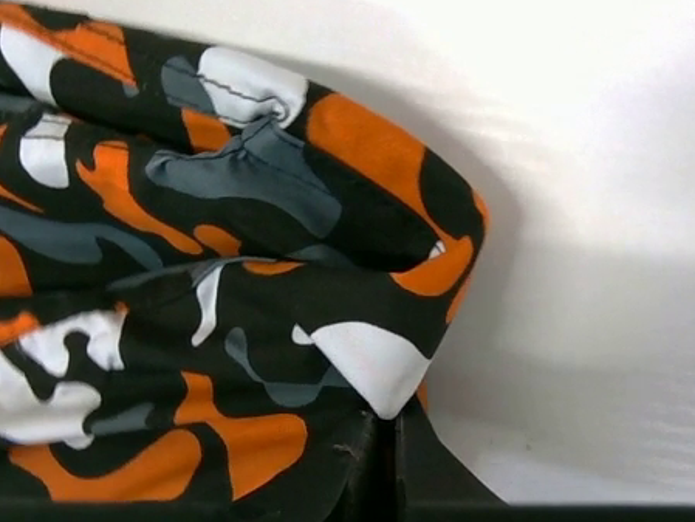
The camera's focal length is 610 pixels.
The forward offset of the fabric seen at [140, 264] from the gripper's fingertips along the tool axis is 4.3 cm.
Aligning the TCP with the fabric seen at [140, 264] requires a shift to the left.
